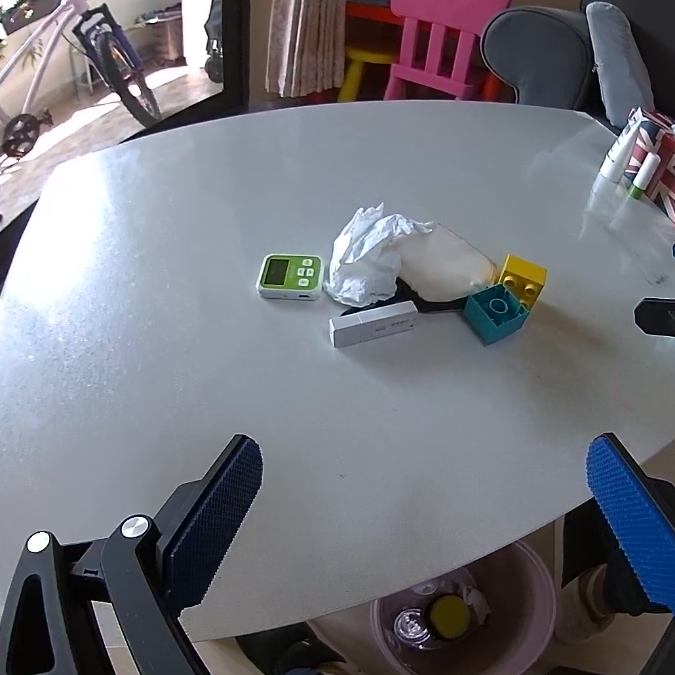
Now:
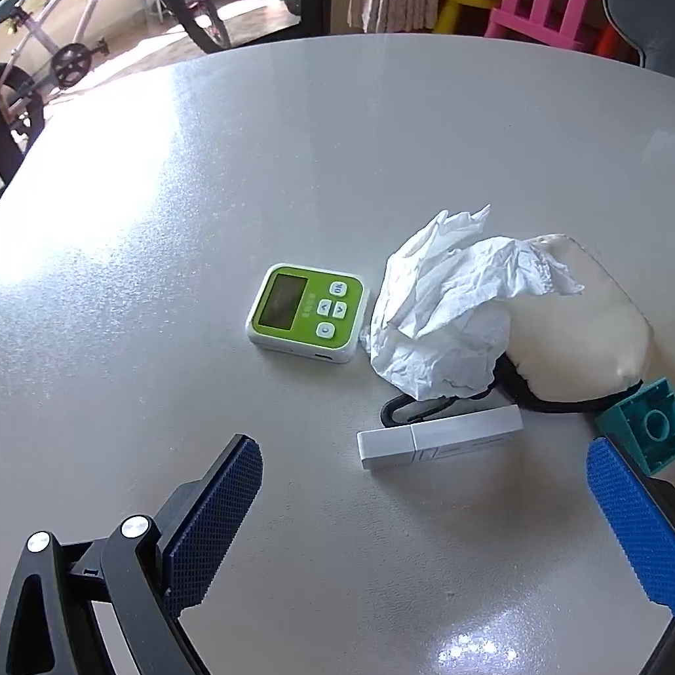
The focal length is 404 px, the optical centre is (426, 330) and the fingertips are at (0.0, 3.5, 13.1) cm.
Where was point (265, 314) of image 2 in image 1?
[267, 279]
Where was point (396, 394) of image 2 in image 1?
[346, 308]
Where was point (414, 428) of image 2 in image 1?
[359, 315]
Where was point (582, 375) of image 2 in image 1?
[449, 286]
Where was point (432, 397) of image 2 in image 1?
[366, 303]
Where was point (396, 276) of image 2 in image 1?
[340, 243]
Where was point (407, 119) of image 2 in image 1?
[331, 168]
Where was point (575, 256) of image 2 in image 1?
[440, 230]
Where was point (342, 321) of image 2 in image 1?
[312, 277]
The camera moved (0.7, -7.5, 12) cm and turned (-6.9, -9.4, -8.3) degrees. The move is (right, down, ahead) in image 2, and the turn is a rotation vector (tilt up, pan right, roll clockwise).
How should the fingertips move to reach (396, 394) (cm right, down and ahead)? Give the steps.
Same point in image 1: (346, 308)
Lens distortion: small
With the camera's turn undone = (346, 308) rotated by (6.9, 9.4, 8.3) degrees = (420, 253)
Disparity in y = 253 − 394 = -141 px
Pixels from centre = 253 − 330 = -77 px
Depth = (focal length × move down − pixels from centre × move ahead) ÷ disparity = (404 × (-7.5) − (-77) × 12) ÷ (-141) = (-3030 − (-924)) ÷ (-141) = -2106 ÷ (-141) = 14.9 cm
Right of the camera = (x − centre x) × depth ÷ focal length = (396 − 426) × 14.9 ÷ 404 = -1.1 cm
Down from the camera = (y − centre y) × depth ÷ focal length = (394 − 330) × 14.9 ÷ 404 = 2.4 cm
From the fingertips = (right, down, depth) − fingertips = (-1.1, 2.4, 14.9) − (0.0, 3.5, 13.1) = (-1.1, -1.1, 1.8) cm
Between the fingers? no
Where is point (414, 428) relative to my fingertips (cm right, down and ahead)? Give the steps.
Same point in image 1: (359, 315)
Lens distortion: small
With the camera's turn undone = (359, 315) rotated by (6.9, 9.4, 8.3) degrees = (432, 262)
Disparity in y = 262 − 428 = -166 px
Pixels from centre = 262 − 330 = -68 px
Depth = (focal length × move down − pixels from centre × move ahead) ÷ disparity = (404 × (-7.5) − (-68) × 12) ÷ (-166) = (-3030 − (-816)) ÷ (-166) = -2214 ÷ (-166) = 13.3 cm
Right of the camera = (x − centre x) × depth ÷ focal length = (414 − 426) × 13.3 ÷ 404 = -0.4 cm
Down from the camera = (y − centre y) × depth ÷ focal length = (428 − 330) × 13.3 ÷ 404 = 3.2 cm
From the fingertips = (right, down, depth) − fingertips = (-0.4, 3.2, 13.3) − (0.0, 3.5, 13.1) = (-0.4, -0.3, 0.2) cm
Between the fingers? yes
